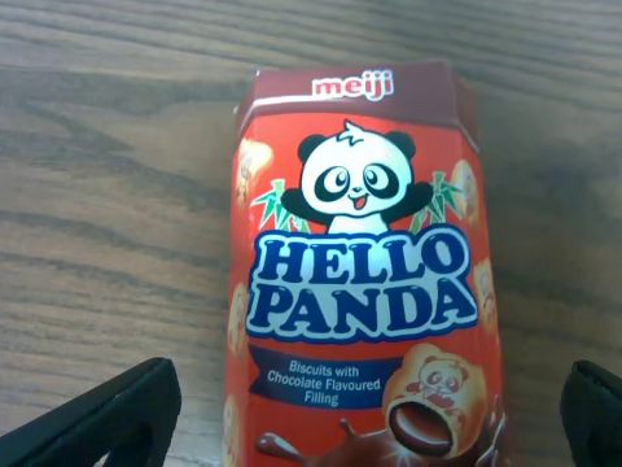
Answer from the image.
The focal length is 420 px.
Input: Under 0.8 in from my fingertips to the red snack packet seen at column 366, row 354?
Output: yes
